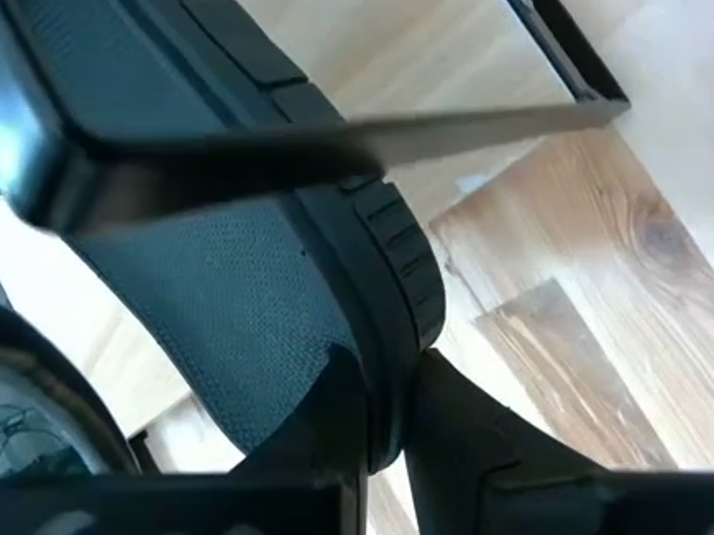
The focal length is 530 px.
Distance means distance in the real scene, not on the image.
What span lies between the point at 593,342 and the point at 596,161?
65 millimetres

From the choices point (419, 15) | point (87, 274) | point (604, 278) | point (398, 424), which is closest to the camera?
point (398, 424)

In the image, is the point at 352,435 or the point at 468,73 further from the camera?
the point at 468,73

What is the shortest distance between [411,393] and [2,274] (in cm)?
42.9

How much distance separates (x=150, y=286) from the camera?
5.64 inches

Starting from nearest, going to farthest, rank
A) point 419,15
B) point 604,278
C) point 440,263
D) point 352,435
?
1. point 352,435
2. point 419,15
3. point 604,278
4. point 440,263

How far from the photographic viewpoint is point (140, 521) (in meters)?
0.033

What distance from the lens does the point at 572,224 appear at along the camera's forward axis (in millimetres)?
191

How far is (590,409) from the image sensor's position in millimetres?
203

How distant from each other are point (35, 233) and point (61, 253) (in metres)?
0.033

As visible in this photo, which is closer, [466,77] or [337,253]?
[337,253]

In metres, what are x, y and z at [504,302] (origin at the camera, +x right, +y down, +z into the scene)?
(0.058, 0.014, 0.213)

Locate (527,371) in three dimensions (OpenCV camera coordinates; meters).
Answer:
(0.068, 0.042, 0.214)

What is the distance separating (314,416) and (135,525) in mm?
40

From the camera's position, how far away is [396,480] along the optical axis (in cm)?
27.2

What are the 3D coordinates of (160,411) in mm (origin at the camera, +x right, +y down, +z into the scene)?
(-119, 87, 316)

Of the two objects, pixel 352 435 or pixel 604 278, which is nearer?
pixel 352 435

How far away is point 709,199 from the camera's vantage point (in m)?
0.165

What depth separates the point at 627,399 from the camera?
194 millimetres

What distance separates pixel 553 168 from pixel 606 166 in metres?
0.017

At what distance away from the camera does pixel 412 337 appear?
91 mm

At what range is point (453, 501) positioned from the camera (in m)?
0.076
